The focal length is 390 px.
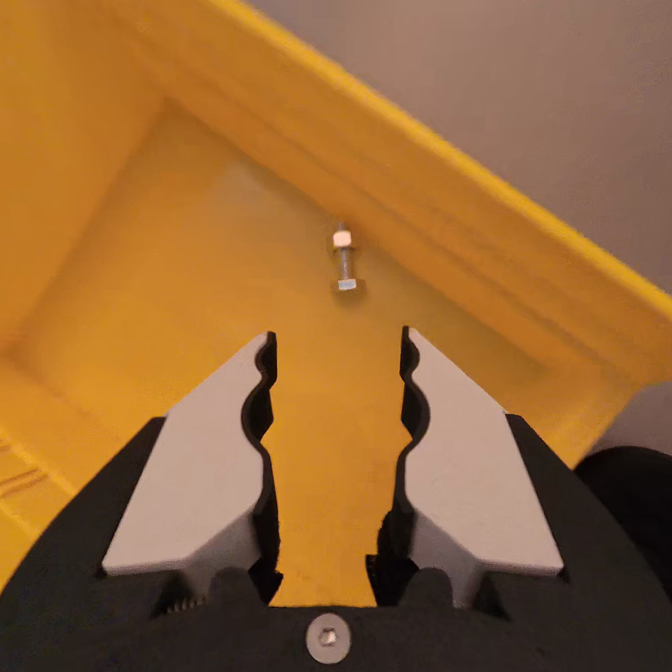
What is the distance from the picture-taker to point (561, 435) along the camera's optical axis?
0.164m

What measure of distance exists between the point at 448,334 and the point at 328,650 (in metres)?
0.187

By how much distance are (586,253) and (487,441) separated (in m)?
0.070

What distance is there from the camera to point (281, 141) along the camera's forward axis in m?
0.189

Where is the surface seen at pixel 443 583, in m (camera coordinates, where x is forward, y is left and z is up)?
(0.055, -0.016, -0.038)

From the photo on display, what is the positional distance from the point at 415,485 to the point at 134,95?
0.243 meters

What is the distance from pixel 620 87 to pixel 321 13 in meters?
0.166

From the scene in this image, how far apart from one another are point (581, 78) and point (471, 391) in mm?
212

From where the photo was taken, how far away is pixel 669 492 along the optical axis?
0.188 meters

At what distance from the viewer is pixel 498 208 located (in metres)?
0.123

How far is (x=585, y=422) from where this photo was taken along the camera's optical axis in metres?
0.162

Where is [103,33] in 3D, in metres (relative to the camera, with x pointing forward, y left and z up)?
(0.188, 0.104, 0.134)

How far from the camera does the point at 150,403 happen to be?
23.3cm

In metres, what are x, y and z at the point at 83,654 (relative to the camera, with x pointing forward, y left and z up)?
(0.049, 0.034, -0.043)

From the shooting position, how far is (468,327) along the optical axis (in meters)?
0.217

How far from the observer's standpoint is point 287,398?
22.6 cm

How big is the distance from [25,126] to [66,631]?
21.2 centimetres

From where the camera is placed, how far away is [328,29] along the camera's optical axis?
0.232 m
